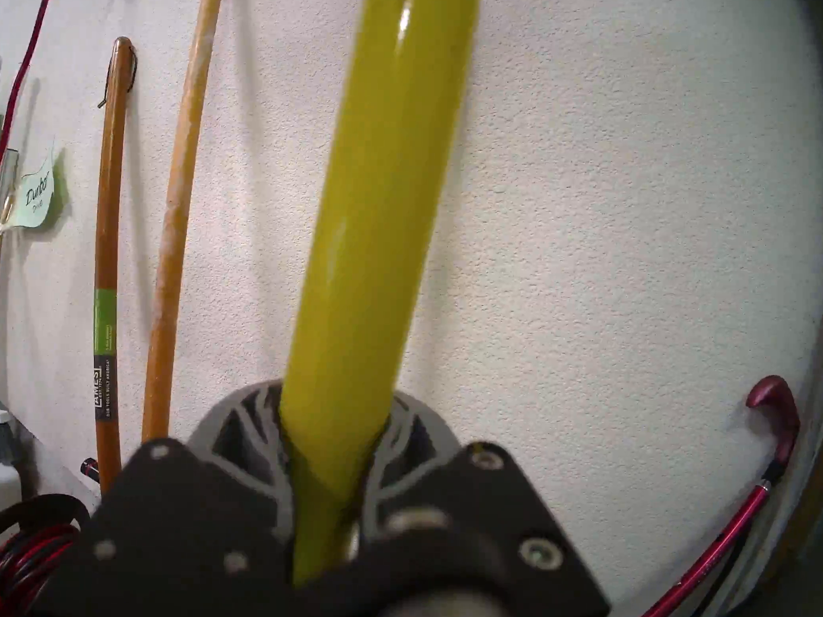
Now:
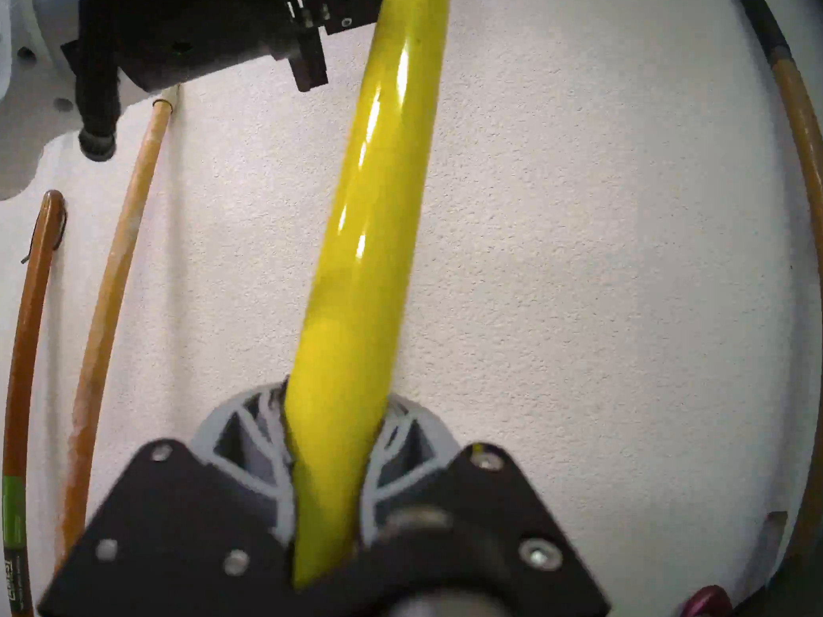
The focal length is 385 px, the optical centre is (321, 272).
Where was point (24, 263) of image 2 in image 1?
[101, 108]
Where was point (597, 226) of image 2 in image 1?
[654, 18]
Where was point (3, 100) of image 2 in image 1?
out of view
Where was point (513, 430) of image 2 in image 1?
[578, 199]
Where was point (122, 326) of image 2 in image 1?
[201, 147]
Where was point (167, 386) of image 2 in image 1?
[247, 192]
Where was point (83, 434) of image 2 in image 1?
[178, 214]
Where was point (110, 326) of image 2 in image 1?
[196, 126]
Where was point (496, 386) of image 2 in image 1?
[562, 158]
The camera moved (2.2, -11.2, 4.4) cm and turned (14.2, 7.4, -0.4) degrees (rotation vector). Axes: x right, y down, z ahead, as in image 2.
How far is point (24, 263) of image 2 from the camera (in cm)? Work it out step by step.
Same point in image 1: (101, 108)
Lens distortion: too large to triangulate
Depth ≈ 59.1 cm
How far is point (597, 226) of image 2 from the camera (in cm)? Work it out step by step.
Same point in image 1: (654, 18)
Lens distortion: too large to triangulate
Depth ≈ 32.3 cm
